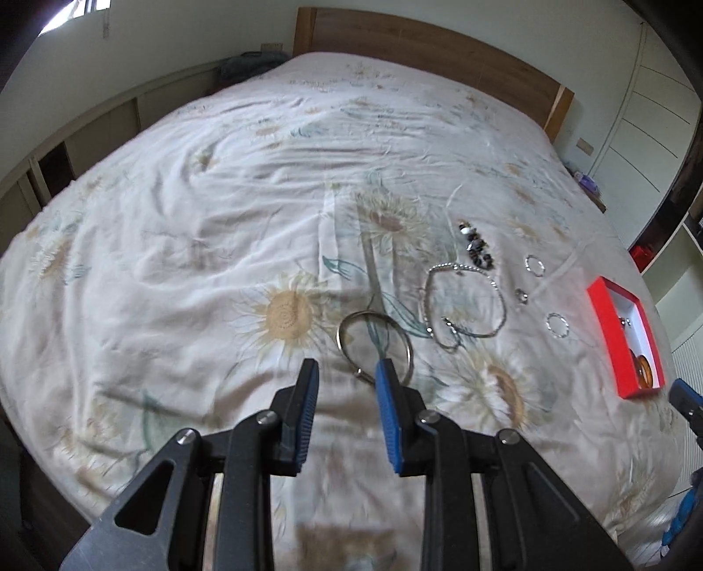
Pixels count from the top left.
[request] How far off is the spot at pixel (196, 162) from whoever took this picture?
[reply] About 36.6 cm.
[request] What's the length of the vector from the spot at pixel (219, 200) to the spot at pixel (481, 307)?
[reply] 34.0 cm or so.
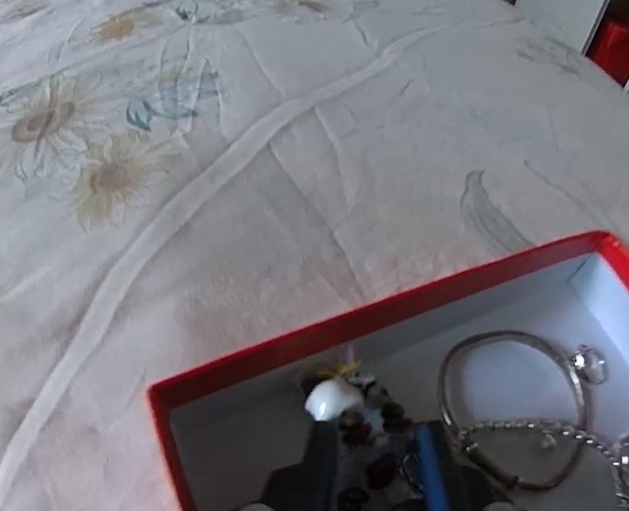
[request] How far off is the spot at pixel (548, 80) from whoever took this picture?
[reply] About 32.1 cm.
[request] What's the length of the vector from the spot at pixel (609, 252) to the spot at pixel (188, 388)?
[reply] 18.5 cm or so.
